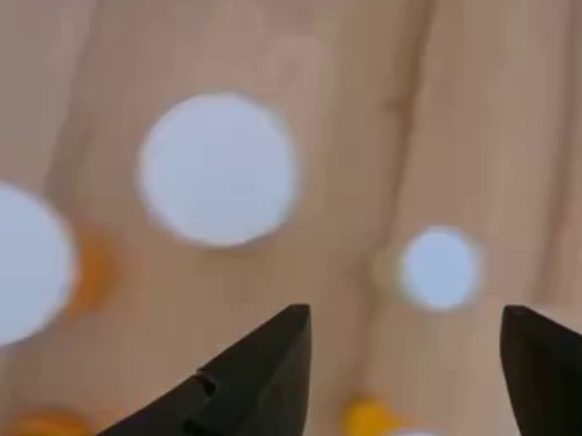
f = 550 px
Is the small white cap at <441, 260> within a radius of 0.1 m around the gripper fingertips? Answer in JSON.
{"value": true}

